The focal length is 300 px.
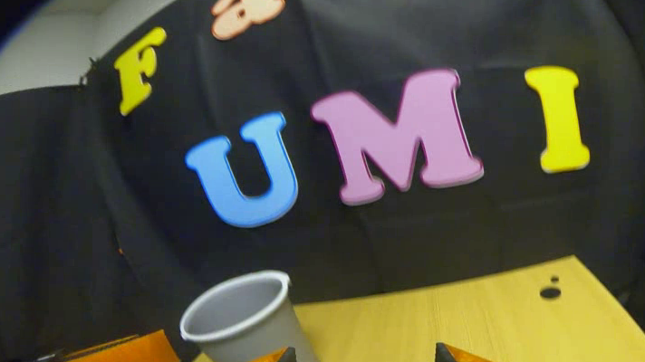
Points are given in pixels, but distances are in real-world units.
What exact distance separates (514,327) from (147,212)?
3.398ft

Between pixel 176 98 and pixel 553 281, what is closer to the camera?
pixel 553 281

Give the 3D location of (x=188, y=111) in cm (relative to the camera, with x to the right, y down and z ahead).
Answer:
(-34.4, -21.7, 67.9)

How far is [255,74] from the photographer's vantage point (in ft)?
2.04

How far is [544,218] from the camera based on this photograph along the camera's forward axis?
539mm

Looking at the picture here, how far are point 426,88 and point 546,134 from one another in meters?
0.29

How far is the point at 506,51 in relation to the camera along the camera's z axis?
0.46 metres

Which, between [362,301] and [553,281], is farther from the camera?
[362,301]

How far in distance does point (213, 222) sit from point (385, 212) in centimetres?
46.0

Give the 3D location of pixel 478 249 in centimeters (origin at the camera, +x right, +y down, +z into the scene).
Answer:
(37.5, 17.4, 60.5)

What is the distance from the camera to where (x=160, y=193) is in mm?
766

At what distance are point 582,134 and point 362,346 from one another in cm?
74.5

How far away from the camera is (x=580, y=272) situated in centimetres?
46.4

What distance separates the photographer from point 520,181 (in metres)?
0.54

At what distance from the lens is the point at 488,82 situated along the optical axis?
49.9 centimetres

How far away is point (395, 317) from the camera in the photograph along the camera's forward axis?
22.82 inches

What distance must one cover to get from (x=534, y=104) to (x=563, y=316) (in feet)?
1.66

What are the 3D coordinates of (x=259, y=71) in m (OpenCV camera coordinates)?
(-0.147, -0.290, 0.617)

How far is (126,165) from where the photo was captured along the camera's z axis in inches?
30.18

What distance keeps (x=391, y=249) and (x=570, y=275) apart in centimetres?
47.1
